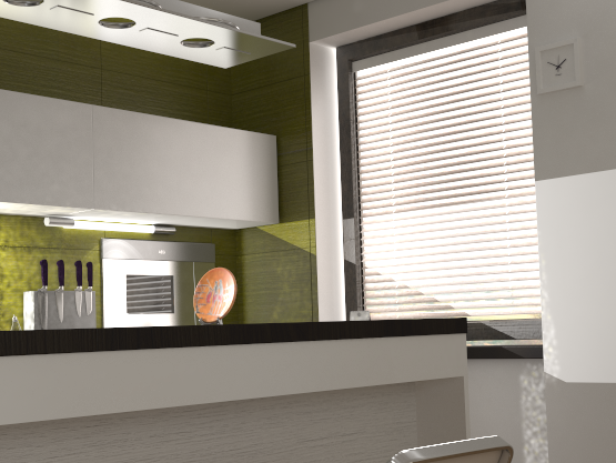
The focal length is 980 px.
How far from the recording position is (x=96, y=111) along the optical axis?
4087 millimetres

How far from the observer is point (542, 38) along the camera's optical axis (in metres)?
3.73

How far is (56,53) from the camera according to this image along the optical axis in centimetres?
437

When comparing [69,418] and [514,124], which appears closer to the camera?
[69,418]

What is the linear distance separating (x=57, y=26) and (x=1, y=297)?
5.32ft

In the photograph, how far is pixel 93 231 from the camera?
14.5ft

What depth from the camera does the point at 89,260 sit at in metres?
4.39

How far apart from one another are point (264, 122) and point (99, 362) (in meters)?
2.83

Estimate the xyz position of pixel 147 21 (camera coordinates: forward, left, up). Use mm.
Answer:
(2779, 448, 584)

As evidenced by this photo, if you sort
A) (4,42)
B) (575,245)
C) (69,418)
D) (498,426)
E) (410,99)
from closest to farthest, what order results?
(69,418) → (575,245) → (498,426) → (4,42) → (410,99)

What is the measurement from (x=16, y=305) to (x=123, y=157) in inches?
30.0

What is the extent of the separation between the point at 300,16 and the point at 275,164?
2.38ft

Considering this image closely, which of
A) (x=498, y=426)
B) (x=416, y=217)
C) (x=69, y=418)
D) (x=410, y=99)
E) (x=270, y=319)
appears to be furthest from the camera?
(x=410, y=99)

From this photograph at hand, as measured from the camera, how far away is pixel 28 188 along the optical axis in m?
3.83

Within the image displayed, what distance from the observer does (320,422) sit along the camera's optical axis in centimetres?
303

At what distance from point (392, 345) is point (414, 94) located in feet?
5.98

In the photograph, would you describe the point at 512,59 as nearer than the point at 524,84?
No

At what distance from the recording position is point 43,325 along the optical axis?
4.02m

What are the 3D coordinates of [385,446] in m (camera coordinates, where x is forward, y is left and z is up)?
(3.25, -0.26, -0.72)

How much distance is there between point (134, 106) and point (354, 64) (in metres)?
1.06

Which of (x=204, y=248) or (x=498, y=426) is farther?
(x=204, y=248)

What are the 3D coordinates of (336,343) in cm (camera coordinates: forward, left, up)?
(282, -8, -32)

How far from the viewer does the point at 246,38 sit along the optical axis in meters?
2.96
